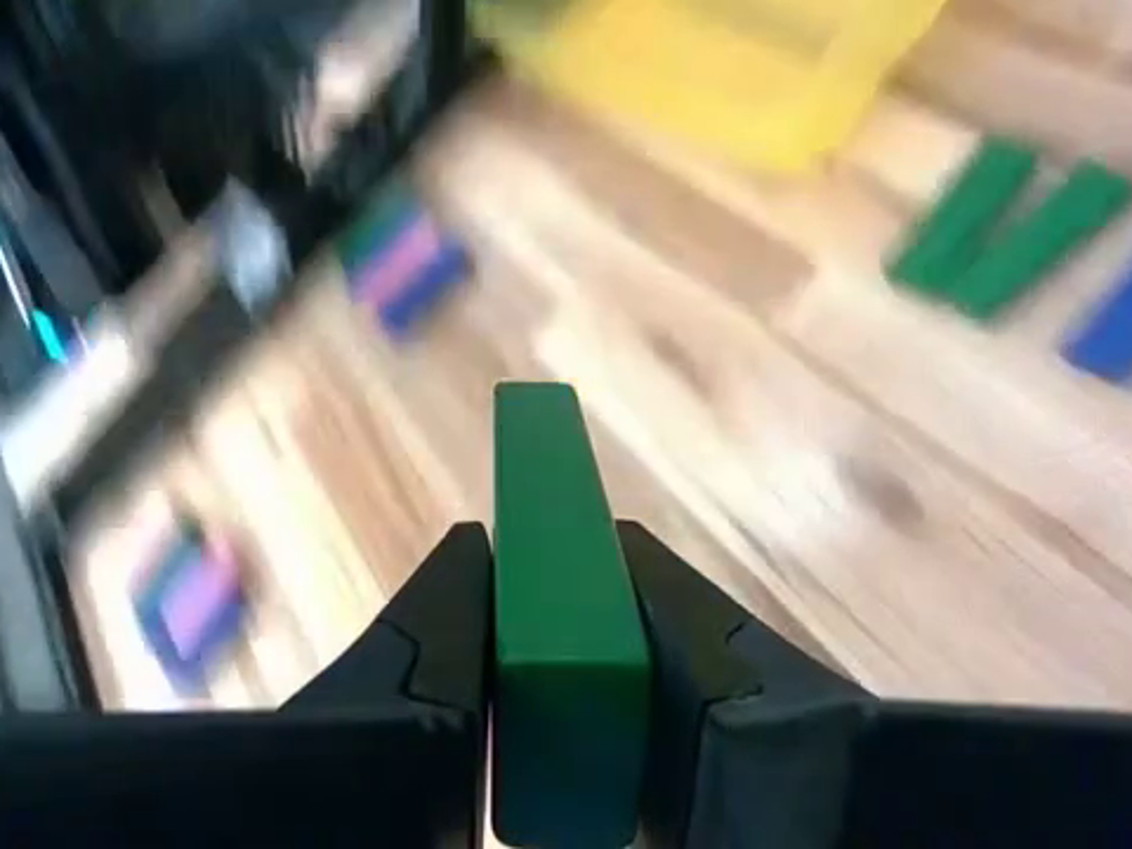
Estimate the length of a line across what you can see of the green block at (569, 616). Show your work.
Physical size ≈ 1.5 cm
Endpoints: (493, 614), (641, 619)
Size in pixels = √((641 - 493)² + (619 - 614)²) = 148 px
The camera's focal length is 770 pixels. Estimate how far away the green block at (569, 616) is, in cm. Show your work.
Distance = focal length × physical size / size in pixels = 770 × 1.5 / 148 = 7.8 cm
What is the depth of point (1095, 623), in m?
0.279
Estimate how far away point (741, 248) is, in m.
0.405
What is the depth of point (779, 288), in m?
0.386
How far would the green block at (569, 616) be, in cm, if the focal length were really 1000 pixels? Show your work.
Distance = focal length × physical size / size in pixels = 1000 × 1.5 / 148 = 10.1 cm
